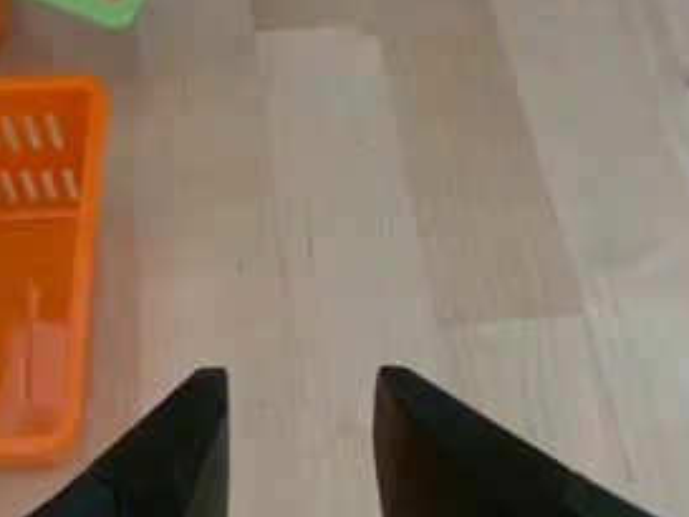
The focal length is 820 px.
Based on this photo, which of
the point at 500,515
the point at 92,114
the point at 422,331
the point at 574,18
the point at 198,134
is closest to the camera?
the point at 500,515

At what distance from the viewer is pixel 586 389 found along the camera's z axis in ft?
0.855

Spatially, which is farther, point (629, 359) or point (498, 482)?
point (629, 359)

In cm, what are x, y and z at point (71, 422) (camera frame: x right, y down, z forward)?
(-6.4, 3.9, 18.6)

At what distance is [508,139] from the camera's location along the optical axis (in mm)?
304

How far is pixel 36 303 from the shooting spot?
0.257 m

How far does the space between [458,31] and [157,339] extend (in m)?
0.170

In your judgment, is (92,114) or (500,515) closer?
(500,515)

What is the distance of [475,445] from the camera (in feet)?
0.276

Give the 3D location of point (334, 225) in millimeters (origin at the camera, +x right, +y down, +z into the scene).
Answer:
(-4, -11, 282)

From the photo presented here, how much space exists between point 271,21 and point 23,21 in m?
0.101

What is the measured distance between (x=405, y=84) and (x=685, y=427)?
150 mm

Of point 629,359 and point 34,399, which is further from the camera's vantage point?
point 629,359

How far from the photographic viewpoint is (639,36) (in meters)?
0.332

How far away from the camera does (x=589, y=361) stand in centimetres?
26.5

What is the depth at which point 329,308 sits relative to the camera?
0.266 m

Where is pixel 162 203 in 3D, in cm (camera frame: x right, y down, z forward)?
(-6.4, -1.9, 28.1)

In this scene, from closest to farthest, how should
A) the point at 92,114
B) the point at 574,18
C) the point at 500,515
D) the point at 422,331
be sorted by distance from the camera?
the point at 500,515 → the point at 92,114 → the point at 422,331 → the point at 574,18

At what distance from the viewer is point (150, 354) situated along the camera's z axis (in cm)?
25.4

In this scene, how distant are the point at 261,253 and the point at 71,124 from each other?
0.075m

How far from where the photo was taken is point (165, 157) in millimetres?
291

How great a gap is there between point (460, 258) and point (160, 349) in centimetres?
10.3

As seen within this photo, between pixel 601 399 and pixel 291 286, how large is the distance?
0.329 ft
